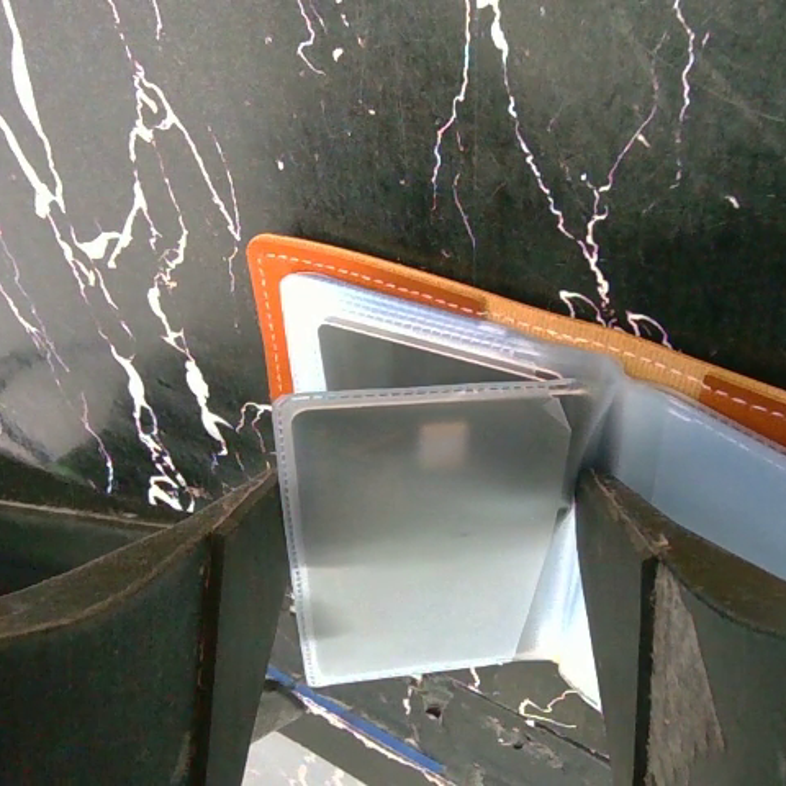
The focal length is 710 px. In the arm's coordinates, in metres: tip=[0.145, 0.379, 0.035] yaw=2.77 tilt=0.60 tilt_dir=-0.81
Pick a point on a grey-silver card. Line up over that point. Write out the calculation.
Grey-silver card: pixel (421, 541)
Where the gripper would land: (432, 484)
Gap right in the image ≈ 0.005 m
Gap up in the image ≈ -0.005 m
Image right, in the arm's axes = (cos(yaw), sin(yaw)) = (cos(2.77), sin(2.77)) = (-0.932, 0.363)
Image up, in the arm's axes = (-sin(yaw), cos(yaw)) = (-0.363, -0.932)
Move = gap right · image right + gap up · image up = 0.005 · (-0.932, 0.363) + (-0.005) · (-0.363, -0.932) = (-0.003, 0.006) m
Target = tip + move = (0.145, 0.379) + (-0.003, 0.006) = (0.142, 0.385) m
Length of the move = √((-0.003)² + 0.006²) = 0.007 m
Lined up already (within 0.02 m)? 0.007 < 0.02, so yes
